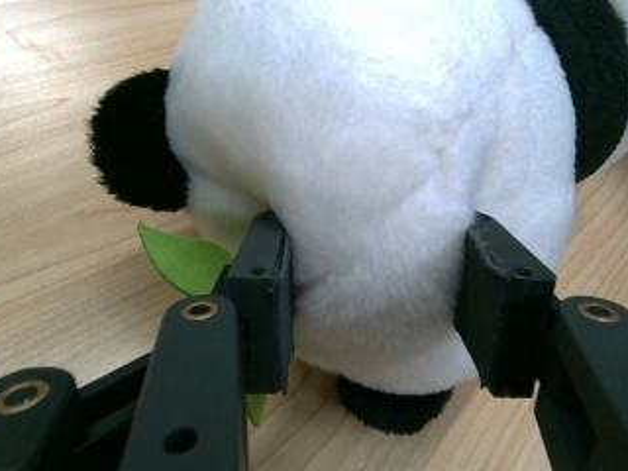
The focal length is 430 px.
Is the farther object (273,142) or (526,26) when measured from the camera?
(526,26)

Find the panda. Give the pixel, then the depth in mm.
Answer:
[381,148], 83 mm

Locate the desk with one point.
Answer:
(10, 246)

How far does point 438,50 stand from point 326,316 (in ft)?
0.219

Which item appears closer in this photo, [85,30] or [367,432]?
[367,432]

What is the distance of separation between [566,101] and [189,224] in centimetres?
13.4

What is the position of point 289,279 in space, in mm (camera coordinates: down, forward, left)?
(9, 91, 5)

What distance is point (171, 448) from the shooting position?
0.160 ft

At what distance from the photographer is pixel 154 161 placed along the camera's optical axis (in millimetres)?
113

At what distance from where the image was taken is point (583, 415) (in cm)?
6.4

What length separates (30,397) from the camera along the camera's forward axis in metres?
0.058

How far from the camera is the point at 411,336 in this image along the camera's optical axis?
9.6cm

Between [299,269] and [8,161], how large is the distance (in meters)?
0.135

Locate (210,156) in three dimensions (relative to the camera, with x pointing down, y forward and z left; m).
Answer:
(-0.019, 0.100, 0.024)

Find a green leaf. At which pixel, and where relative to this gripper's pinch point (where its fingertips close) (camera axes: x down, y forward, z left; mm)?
(181,260), offset (-1, 7, 50)

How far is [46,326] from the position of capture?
134mm

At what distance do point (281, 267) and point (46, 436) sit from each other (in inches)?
1.70

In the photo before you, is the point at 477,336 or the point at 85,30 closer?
the point at 477,336

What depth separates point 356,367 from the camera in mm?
103

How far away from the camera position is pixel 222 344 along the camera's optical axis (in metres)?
0.063
